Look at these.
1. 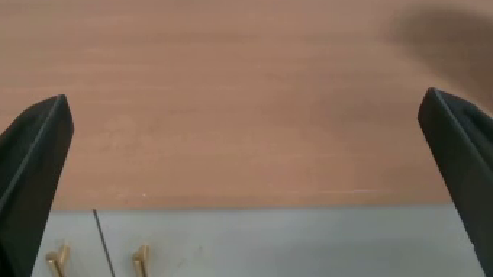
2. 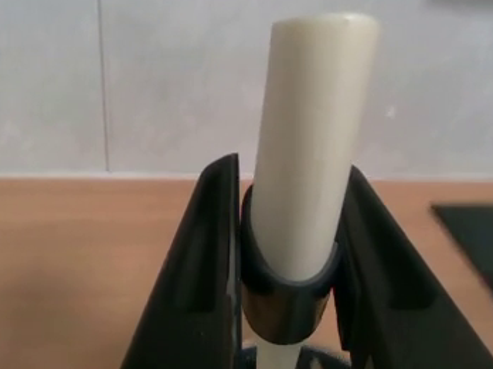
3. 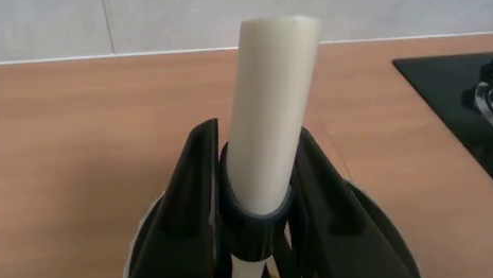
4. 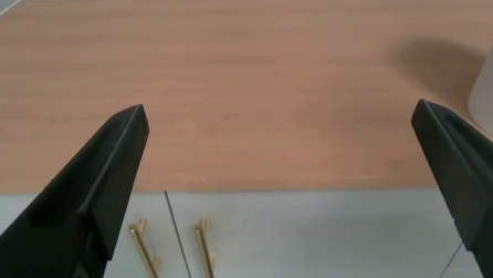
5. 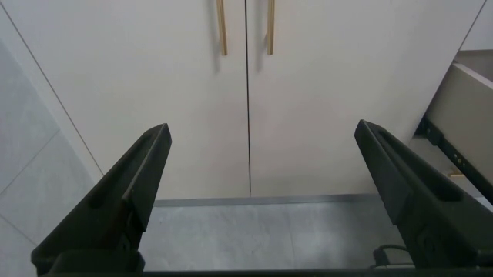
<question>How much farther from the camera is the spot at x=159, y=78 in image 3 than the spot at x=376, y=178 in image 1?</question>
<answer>136 millimeters</answer>
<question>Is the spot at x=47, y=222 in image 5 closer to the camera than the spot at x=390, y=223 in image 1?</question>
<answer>nope</answer>
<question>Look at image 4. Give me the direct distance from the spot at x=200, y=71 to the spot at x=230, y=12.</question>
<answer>~228 millimeters</answer>
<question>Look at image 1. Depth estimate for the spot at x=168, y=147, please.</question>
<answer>~429 millimeters</answer>
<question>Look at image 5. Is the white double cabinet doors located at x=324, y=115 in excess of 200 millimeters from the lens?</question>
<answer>yep</answer>
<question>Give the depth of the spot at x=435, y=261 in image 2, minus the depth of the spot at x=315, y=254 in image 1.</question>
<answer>179 millimeters</answer>
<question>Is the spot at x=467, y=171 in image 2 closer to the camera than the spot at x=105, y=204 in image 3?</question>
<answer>nope</answer>
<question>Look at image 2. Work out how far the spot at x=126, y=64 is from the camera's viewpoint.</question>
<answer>~598 millimeters</answer>
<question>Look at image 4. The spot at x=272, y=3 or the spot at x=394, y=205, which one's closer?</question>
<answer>the spot at x=394, y=205</answer>
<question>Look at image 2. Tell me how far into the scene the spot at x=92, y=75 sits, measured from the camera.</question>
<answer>~600 millimeters</answer>
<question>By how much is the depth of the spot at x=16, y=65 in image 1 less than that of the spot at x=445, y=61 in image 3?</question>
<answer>99 millimeters</answer>
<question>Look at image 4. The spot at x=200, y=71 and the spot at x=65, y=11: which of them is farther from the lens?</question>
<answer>the spot at x=65, y=11</answer>
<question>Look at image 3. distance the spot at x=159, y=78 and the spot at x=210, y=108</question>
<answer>~106 millimeters</answer>
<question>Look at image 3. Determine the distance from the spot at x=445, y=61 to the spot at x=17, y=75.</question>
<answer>~706 millimeters</answer>
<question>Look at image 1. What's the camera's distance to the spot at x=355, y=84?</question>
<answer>~507 millimeters</answer>
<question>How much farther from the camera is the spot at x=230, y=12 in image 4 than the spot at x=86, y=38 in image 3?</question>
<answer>182 millimeters</answer>
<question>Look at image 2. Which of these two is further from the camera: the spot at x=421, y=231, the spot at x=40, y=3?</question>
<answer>the spot at x=421, y=231</answer>
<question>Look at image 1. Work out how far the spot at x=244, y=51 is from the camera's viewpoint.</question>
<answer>~552 millimeters</answer>
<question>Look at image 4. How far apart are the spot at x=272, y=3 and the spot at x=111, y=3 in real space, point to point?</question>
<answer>~356 millimeters</answer>
